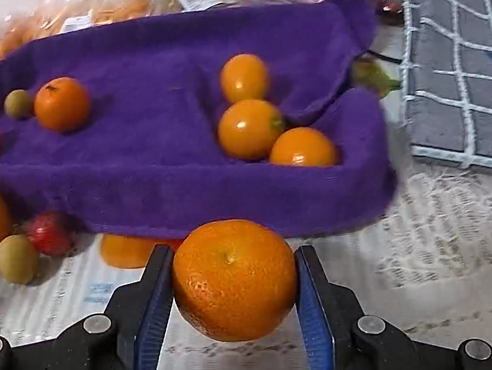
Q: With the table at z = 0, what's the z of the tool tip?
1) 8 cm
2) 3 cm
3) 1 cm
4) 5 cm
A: 2
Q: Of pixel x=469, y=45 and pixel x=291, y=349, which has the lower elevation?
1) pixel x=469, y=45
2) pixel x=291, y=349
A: 2
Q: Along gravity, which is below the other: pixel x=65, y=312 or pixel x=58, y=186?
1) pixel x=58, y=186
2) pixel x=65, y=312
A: 2
